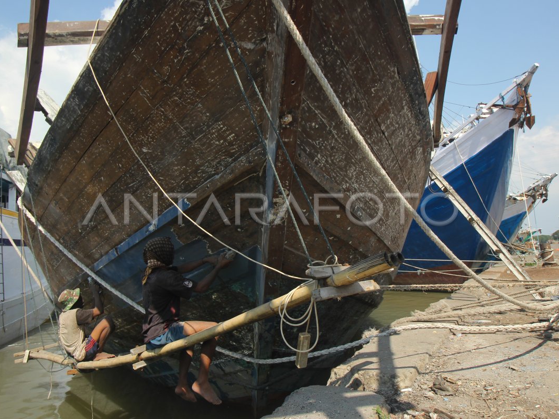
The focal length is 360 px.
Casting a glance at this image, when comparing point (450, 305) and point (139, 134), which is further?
point (450, 305)

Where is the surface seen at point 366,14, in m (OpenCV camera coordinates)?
(0.53, -1.19, 2.25)

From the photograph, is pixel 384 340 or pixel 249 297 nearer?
pixel 249 297

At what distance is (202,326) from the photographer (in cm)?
271

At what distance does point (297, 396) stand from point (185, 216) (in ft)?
4.65

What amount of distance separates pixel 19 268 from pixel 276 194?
821 centimetres

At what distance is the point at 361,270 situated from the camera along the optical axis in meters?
1.89

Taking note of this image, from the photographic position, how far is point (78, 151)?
9.76ft

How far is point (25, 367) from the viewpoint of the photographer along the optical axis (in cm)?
585

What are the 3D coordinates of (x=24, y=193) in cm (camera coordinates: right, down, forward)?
(-291, -19, 408)

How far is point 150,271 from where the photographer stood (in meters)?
2.73

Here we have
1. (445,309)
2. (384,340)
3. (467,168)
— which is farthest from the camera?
(467,168)

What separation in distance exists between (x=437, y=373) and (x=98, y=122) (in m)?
3.08

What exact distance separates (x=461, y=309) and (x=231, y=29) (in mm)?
4530

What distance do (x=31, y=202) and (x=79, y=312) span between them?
1.49 metres

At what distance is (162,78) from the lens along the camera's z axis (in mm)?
2338

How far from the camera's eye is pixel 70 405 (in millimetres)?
4351

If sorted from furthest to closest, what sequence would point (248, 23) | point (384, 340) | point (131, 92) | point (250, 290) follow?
point (384, 340) → point (250, 290) → point (131, 92) → point (248, 23)

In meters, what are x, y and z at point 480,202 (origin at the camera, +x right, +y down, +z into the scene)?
(6.26, -0.22, 11.54)

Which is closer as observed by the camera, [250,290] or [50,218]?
[250,290]

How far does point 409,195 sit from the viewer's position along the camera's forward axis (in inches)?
160

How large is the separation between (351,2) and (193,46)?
962mm

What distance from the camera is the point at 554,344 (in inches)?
126
